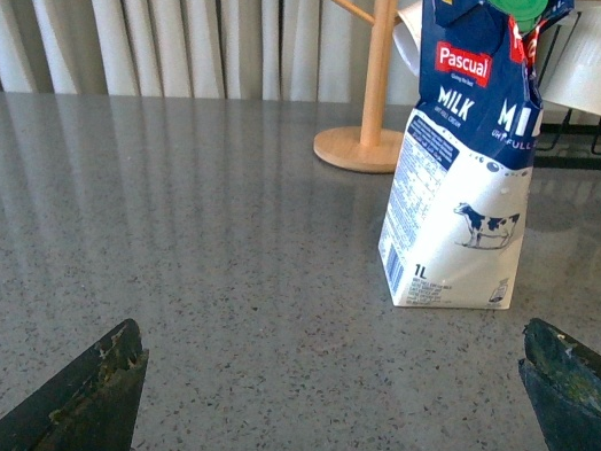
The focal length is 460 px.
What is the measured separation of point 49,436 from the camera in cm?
6.5

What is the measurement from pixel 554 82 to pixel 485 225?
13.43 inches

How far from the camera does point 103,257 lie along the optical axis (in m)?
0.32

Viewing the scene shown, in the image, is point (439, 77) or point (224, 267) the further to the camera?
point (224, 267)

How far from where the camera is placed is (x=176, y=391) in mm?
222

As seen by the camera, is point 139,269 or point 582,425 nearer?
point 582,425

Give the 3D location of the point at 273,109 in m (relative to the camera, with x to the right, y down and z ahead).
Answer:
(-0.041, -0.174, 0.691)

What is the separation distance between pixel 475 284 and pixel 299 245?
0.433ft

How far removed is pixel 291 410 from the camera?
21.6 cm

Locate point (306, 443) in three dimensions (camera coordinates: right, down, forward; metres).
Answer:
(0.003, 0.096, 0.201)

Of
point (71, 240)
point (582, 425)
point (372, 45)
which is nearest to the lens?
point (582, 425)

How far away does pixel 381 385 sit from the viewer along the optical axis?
0.23 meters

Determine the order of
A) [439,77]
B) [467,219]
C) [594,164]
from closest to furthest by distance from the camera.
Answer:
[467,219], [439,77], [594,164]

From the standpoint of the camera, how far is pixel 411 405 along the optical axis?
0.22 metres

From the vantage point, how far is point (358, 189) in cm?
44.6

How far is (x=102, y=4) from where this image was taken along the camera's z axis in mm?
661

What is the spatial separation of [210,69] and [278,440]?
620 mm

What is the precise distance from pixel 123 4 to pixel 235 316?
59.8cm

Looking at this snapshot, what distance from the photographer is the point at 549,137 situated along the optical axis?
1.940 ft

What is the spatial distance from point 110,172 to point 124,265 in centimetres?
17.9

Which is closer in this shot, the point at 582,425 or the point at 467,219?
the point at 582,425

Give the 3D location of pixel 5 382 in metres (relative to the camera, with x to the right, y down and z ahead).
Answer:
(-0.147, 0.078, 0.220)

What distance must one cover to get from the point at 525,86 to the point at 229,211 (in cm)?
25.5
